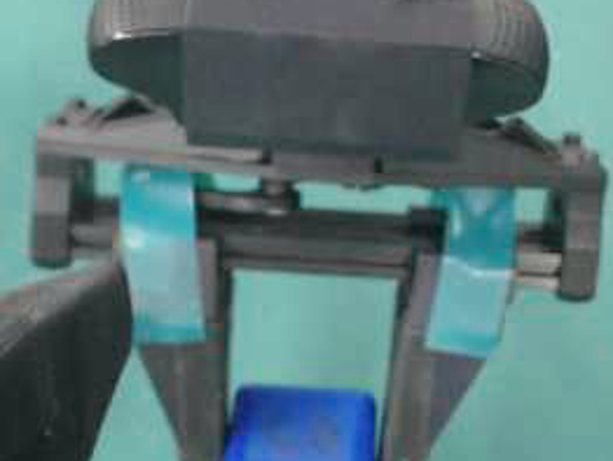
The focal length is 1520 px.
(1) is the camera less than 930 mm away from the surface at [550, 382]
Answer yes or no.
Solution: yes
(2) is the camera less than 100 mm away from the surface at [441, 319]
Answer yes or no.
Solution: no
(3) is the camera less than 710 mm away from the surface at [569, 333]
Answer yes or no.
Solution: yes
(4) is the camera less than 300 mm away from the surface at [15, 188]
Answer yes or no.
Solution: no
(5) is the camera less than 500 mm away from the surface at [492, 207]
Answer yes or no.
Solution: yes
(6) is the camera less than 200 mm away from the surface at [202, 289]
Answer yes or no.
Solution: no
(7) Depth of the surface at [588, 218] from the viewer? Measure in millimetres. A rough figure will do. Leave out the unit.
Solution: 326
